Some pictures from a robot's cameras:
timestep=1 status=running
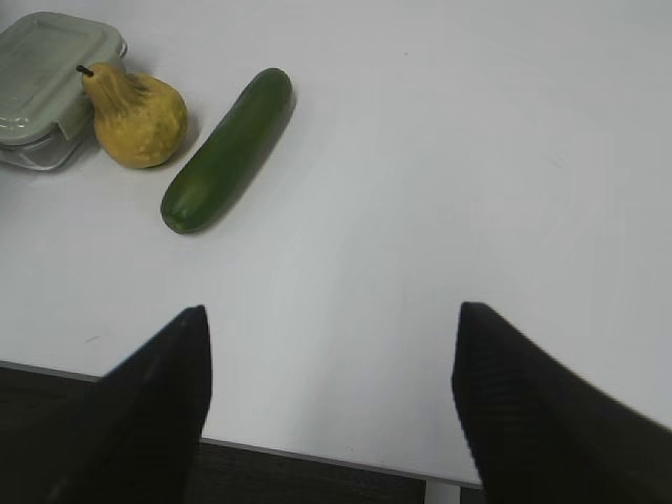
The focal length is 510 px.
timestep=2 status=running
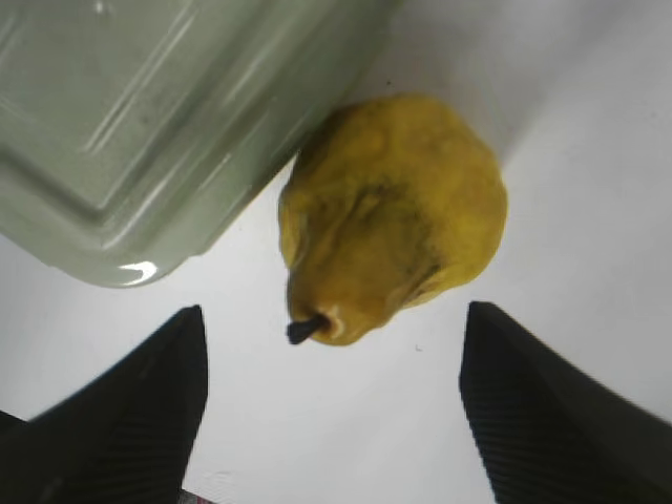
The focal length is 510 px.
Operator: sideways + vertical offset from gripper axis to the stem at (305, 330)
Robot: left by 0.007 m, then up by 0.000 m
